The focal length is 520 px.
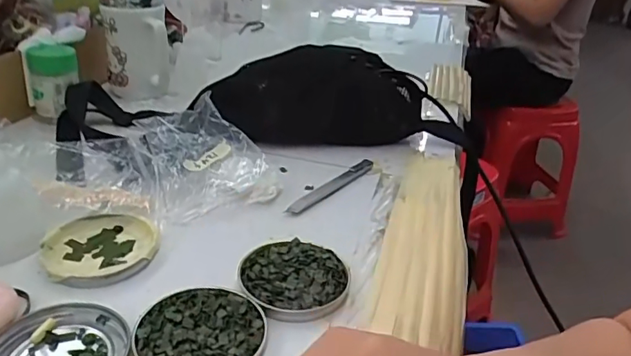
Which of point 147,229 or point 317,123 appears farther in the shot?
point 317,123

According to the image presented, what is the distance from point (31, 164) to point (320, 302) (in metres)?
0.271

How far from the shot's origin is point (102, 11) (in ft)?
2.074

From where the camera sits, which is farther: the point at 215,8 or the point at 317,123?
the point at 215,8

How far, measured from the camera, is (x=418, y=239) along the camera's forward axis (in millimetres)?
434

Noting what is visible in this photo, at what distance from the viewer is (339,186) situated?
511mm

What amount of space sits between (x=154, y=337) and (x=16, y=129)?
1.155 ft

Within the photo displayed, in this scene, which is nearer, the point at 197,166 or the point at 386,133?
the point at 197,166

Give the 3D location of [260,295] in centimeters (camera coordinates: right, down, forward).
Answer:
(-3.8, 8.0, 35.4)

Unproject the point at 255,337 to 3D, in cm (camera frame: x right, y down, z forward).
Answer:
(-3.7, 9.7, 31.6)

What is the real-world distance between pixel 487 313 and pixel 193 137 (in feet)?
3.739

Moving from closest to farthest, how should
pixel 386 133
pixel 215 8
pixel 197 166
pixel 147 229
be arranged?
pixel 147 229 → pixel 197 166 → pixel 386 133 → pixel 215 8

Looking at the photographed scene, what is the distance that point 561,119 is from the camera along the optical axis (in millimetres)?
1714

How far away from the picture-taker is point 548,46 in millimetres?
1739

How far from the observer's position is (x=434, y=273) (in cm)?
40.1

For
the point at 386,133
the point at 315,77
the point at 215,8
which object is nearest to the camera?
the point at 315,77

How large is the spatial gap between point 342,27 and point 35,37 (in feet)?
5.844

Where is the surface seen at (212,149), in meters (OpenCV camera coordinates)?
(-0.099, -0.027, 0.498)

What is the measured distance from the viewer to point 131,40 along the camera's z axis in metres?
0.634

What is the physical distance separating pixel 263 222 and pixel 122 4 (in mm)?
363

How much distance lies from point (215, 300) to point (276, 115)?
0.315m

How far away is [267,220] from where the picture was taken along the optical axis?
44.7cm

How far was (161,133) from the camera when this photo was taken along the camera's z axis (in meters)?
0.507
